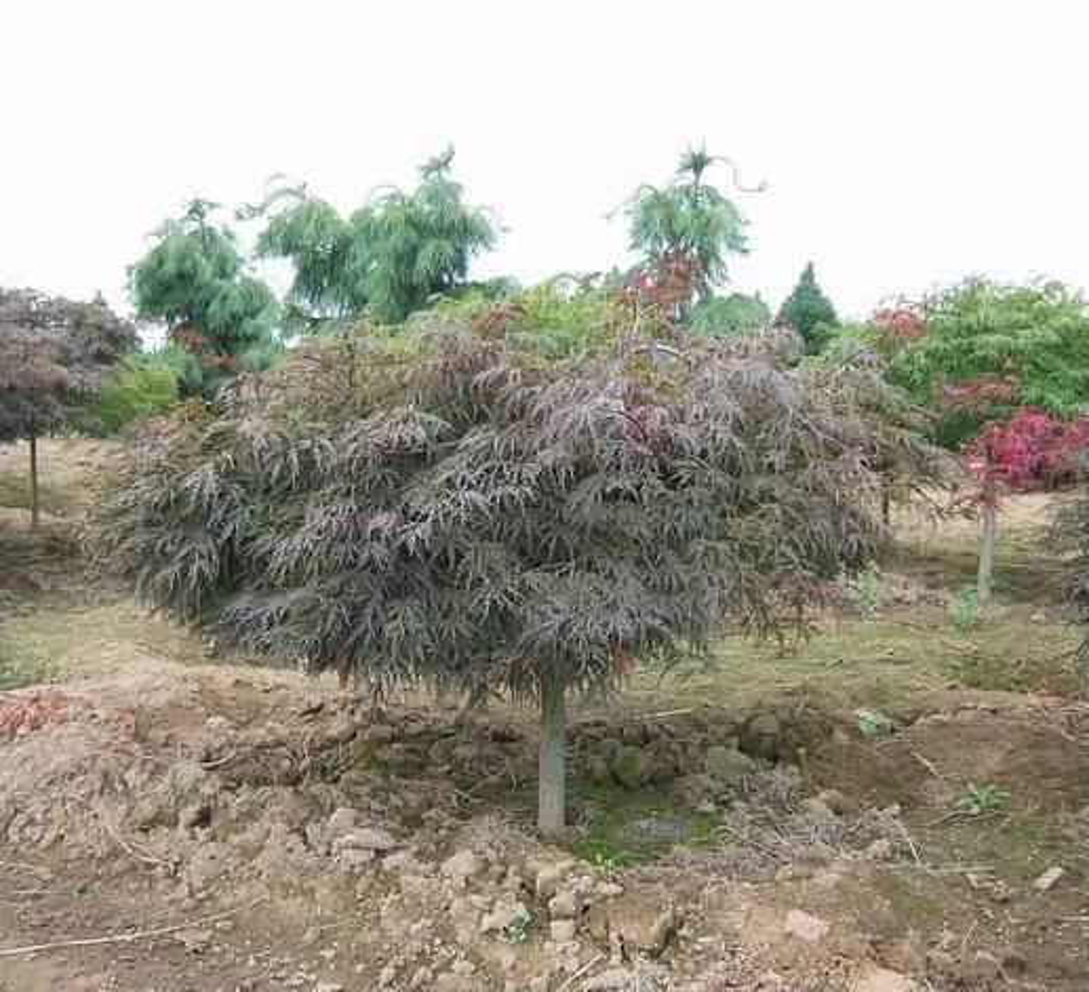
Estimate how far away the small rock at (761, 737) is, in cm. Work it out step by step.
Endpoints: (766, 713), (766, 760)
Physical span ≈ 23.1 cm
Span in the image = 760 - 713 = 47 px
Focal length ≈ 1060 px
Depth = focal length × physical span / span in the image = 1060 × 23.1 / 47 = 521.0 cm
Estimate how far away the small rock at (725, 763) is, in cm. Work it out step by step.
Endpoints: (704, 756), (751, 776)
Physical span ≈ 23.8 cm
Span in the image = √((751 - 704)² + (776 - 756)²) = 51 px
Depth = focal length × physical span / span in the image = 1060 × 23.8 / 51 = 494.7 cm
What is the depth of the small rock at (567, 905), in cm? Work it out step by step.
Endpoints: (547, 904), (584, 904)
Physical span ≈ 12.3 cm
Span in the image = 584 - 547 = 37 px
Depth = focal length × physical span / span in the image = 1060 × 12.3 / 37 = 352.4 cm
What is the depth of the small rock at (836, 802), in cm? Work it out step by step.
Endpoints: (825, 790), (852, 815)
Physical span ≈ 16.2 cm
Span in the image = √((852 - 825)² + (815 - 790)²) = 37 px
Depth = focal length × physical span / span in the image = 1060 × 16.2 / 37 = 464.1 cm
